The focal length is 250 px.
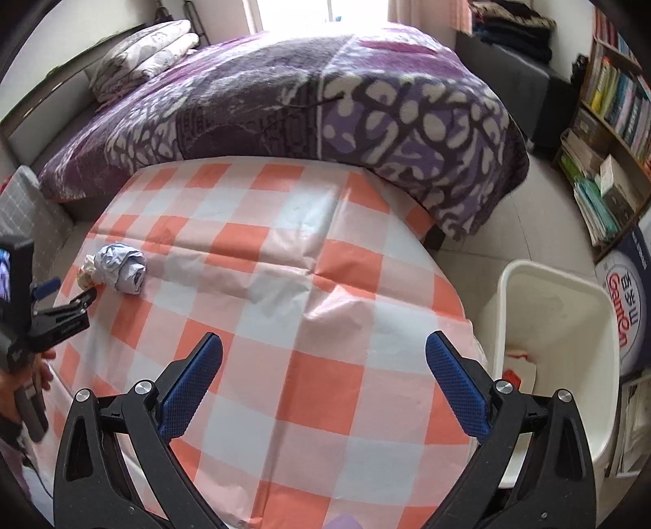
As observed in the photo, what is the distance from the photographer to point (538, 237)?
20.26 inches

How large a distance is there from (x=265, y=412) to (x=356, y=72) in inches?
16.02

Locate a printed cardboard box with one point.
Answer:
[627, 309]

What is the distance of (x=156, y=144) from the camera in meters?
0.36

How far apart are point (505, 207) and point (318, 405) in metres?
0.72

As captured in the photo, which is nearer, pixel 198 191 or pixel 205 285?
pixel 205 285

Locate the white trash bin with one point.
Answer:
(570, 293)

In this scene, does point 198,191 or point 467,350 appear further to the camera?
point 198,191

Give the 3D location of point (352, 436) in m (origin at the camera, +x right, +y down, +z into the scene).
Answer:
(0.020, 0.124, 0.151)

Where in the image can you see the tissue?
[86,272]

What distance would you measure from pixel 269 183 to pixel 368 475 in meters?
0.31

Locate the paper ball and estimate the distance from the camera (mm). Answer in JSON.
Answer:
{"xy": [122, 271], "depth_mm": 209}

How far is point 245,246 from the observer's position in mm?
234

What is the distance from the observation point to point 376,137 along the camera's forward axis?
295mm

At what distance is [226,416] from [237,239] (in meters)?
0.17

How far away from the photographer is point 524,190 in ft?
2.00

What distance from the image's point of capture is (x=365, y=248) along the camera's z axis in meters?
0.24

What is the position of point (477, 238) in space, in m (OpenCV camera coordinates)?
(0.372, -0.067, 0.533)

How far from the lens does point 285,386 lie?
172 mm

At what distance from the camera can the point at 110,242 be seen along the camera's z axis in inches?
10.62

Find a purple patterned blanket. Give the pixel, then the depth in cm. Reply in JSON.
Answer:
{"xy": [305, 102], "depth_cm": 28.9}
